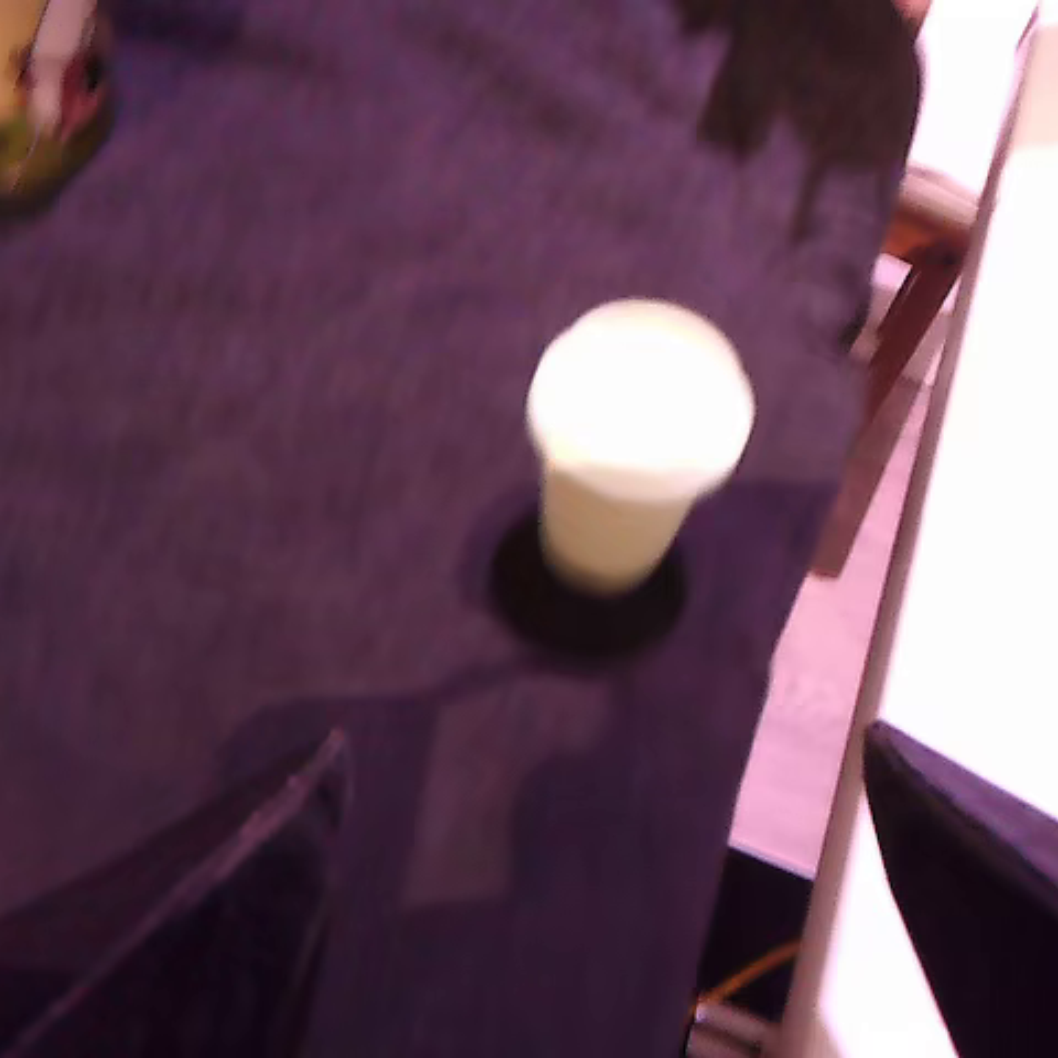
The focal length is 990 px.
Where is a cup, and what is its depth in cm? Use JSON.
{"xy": [640, 408], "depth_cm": 15.4}
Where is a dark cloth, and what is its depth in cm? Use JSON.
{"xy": [195, 468], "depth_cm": 18.8}
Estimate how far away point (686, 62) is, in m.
0.282
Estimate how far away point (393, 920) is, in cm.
14.7
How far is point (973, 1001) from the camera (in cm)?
9.9
